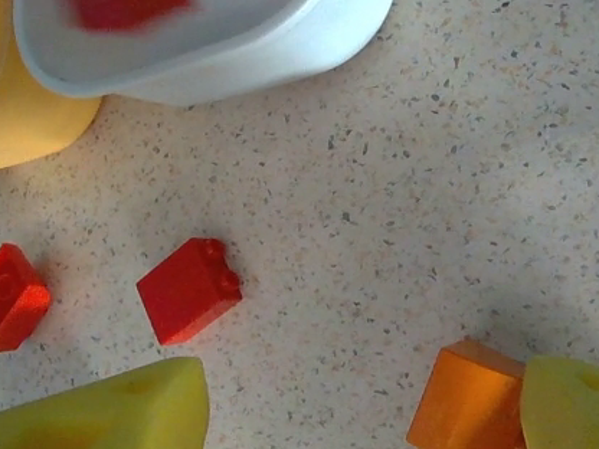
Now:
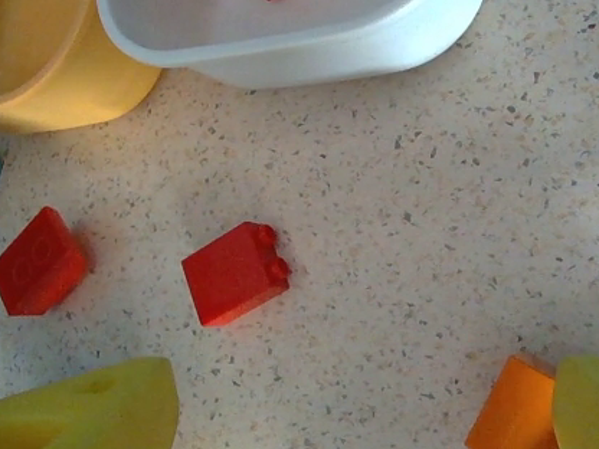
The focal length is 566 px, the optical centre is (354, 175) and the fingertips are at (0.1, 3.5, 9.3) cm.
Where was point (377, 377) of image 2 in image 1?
[333, 378]
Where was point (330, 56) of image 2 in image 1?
[249, 66]
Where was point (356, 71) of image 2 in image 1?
[280, 76]
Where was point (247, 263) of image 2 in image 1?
[199, 279]
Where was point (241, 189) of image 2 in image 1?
[189, 205]
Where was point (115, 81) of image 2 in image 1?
[54, 112]
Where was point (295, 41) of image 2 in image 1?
[207, 56]
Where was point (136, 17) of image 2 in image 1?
[58, 50]
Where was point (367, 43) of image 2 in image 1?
[281, 49]
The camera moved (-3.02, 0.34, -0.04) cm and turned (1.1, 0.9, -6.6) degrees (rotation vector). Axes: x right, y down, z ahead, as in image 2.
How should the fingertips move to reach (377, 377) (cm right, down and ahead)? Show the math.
In image 1: (333, 378)
Lens distortion: small
With the camera's turn undone = (333, 378) rotated by (-1.1, -0.9, 6.6) degrees = (300, 386)
Shift in x = 300 - 377 = -77 px
Pixels from centre = 300 - 354 = -54 px
Depth = (focal length * move right - pixels from centre * move ahead) / shift = (566 * (-3.02) - (-54) * (-0.04)) / (-77) = (-1709.32 - 2.16) / (-77) = -1711.48 / (-77) = 22.2 cm
Right of the camera = (x - centre x) * depth / focal length = (377 - 354) * 22.2 / 566 = 0.9 cm
Down from the camera = (y - centre y) * depth / focal length = (377 - 175) * 22.2 / 566 = 7.9 cm
Offset = (right, down, depth) - fingertips = (0.9, 7.9, 22.2) - (0.1, 3.5, 9.3) = (0.8, 4.4, 12.9) cm
Between the fingers? no
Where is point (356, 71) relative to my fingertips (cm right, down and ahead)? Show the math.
In image 1: (280, 76)
Lens distortion: small
With the camera's turn undone = (280, 76) rotated by (-1.1, -0.9, 6.6) degrees = (282, 79)
Shift in x = 282 - 356 = -74 px
Pixels from centre = 282 - 354 = -72 px
Depth = (focal length * move right - pixels from centre * move ahead) / shift = (566 * (-3.02) - (-72) * (-0.04)) / (-74) = (-1709.32 - 2.88) / (-74) = -1712.2 / (-74) = 23.1 cm
Right of the camera = (x - centre x) * depth / focal length = (356 - 354) * 23.1 / 566 = 0.1 cm
Down from the camera = (y - centre y) * depth / focal length = (71 - 175) * 23.1 / 566 = -4.2 cm
Offset = (right, down, depth) - fingertips = (0.1, -4.2, 23.1) - (0.1, 3.5, 9.3) = (0.0, -7.7, 13.8) cm
Between the fingers? no
